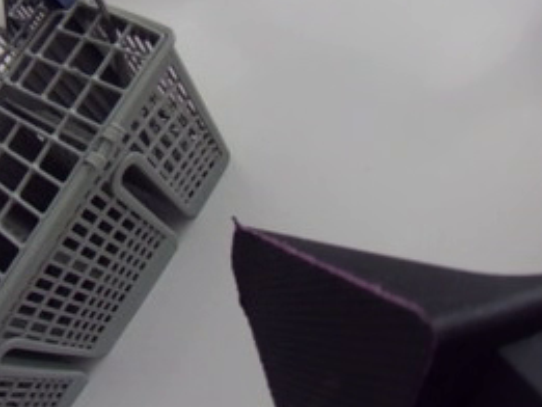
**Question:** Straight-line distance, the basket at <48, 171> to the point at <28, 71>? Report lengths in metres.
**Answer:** 0.053

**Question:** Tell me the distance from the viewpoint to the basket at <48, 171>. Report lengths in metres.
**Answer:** 0.175

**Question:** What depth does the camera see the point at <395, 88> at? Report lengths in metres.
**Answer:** 0.291

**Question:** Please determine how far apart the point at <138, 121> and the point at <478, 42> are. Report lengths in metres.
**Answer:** 0.237

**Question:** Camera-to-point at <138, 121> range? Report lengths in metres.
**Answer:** 0.191

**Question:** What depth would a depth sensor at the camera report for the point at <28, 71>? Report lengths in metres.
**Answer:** 0.188

